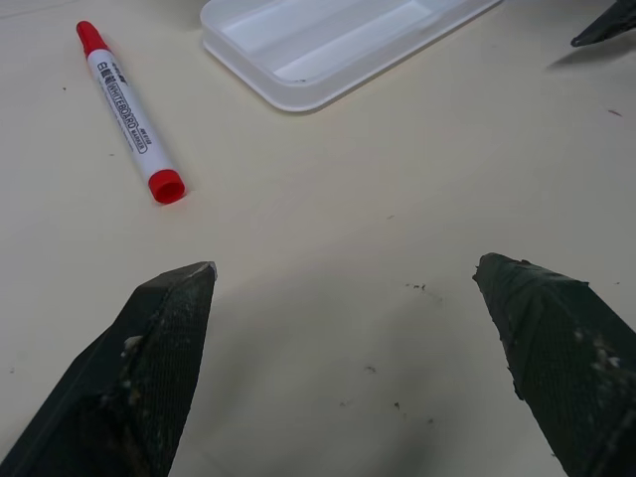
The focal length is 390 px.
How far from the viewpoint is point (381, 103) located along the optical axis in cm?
20.2

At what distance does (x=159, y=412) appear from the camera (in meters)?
0.068

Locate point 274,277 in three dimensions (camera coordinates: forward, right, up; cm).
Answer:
(14.9, -1.6, -1.4)

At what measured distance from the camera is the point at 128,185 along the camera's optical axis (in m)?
0.173

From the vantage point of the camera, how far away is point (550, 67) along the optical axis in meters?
0.214

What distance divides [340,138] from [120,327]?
145 millimetres

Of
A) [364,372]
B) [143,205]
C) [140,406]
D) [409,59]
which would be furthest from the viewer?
[409,59]

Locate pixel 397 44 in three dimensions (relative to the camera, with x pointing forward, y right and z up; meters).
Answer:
(0.215, 0.044, 0.109)

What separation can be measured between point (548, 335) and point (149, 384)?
0.236 feet

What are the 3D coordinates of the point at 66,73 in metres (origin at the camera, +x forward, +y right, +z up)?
(0.208, -0.135, 0.090)

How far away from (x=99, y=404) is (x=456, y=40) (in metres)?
0.251

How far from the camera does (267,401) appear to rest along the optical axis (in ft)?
0.396

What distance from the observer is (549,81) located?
0.682 feet

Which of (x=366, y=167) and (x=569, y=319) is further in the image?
(x=366, y=167)

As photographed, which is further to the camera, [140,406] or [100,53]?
[100,53]

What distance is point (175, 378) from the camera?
2.93 inches

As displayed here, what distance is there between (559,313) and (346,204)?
10.8cm

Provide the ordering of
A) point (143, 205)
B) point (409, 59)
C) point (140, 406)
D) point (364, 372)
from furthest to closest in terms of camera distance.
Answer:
1. point (409, 59)
2. point (143, 205)
3. point (364, 372)
4. point (140, 406)

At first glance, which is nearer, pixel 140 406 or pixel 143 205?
pixel 140 406

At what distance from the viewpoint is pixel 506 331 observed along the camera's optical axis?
0.088 meters

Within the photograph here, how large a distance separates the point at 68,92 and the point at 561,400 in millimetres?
242

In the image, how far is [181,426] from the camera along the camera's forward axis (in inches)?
3.03

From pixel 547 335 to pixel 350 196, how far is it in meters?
0.109
